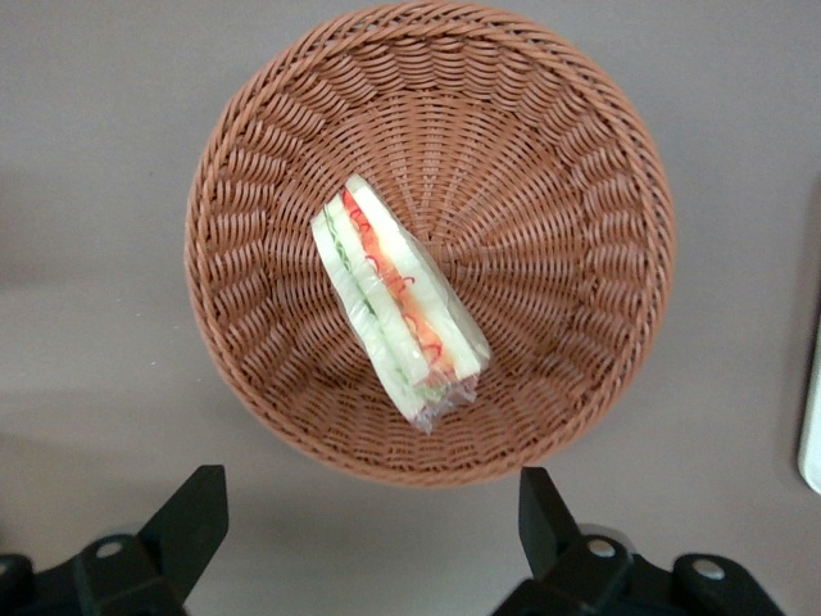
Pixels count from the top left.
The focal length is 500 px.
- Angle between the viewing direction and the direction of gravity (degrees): 15
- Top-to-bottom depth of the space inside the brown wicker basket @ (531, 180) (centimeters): 4.3
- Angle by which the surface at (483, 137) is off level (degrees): 6
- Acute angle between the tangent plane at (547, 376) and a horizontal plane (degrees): 56
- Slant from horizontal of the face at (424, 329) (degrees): 44
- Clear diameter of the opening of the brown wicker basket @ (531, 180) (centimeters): 27.3
